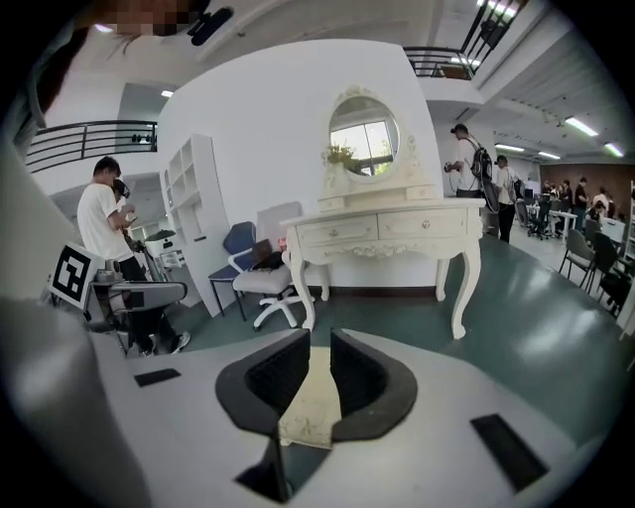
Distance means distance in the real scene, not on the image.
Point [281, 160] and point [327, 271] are 39.0 inches apart.
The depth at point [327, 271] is 50.2 inches.
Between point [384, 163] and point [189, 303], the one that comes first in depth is point [384, 163].
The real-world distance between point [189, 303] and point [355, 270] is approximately 78.8 inches.
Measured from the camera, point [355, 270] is 46.5 inches away.
